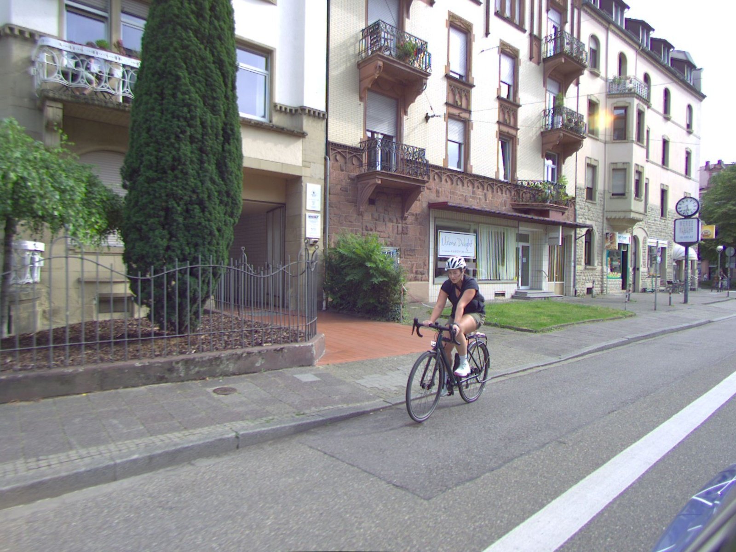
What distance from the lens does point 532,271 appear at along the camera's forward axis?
76.0 feet

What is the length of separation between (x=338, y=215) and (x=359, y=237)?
2.26 meters

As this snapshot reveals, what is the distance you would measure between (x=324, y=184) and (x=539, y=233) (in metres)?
13.2

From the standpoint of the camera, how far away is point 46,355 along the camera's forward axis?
513cm

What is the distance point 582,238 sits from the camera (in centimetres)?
2519

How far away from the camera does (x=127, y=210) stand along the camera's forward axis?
19.1 feet

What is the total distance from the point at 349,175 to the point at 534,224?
11154 millimetres

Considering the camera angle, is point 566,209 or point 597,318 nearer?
point 597,318

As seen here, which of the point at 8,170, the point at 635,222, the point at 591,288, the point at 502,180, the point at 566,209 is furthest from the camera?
the point at 635,222

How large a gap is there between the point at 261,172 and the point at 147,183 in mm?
7773

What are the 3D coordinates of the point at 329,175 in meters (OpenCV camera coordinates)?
(-1.22, -3.03, 14.13)

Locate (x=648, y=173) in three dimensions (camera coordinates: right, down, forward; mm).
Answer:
(16490, -5840, 28000)

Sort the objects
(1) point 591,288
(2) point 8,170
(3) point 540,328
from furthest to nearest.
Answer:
1. (1) point 591,288
2. (3) point 540,328
3. (2) point 8,170

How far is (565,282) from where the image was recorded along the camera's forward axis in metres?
24.7

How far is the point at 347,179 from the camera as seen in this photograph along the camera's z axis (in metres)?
14.6

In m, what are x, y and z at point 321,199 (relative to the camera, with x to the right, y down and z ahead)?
(-1.41, -2.22, 13.71)

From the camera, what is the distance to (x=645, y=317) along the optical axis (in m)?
15.0

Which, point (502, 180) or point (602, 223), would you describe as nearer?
point (502, 180)

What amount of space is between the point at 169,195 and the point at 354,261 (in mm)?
6908

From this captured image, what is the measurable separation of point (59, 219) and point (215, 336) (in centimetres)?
251

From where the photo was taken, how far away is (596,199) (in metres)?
26.1

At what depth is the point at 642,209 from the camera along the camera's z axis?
27505mm

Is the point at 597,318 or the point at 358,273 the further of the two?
the point at 597,318
